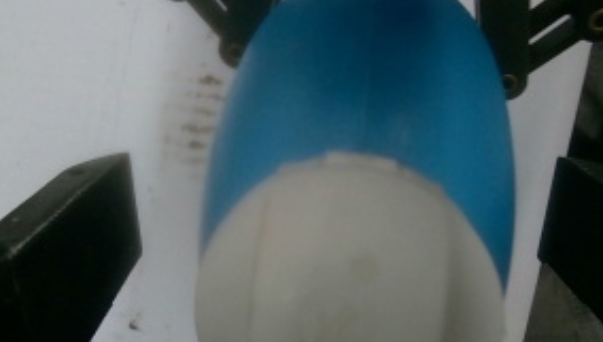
Operator: So is the white cap at (357, 287) further from the camera than 1.7 centimetres, would you say? True or false?
Robot: true
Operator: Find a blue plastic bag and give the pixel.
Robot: not in view
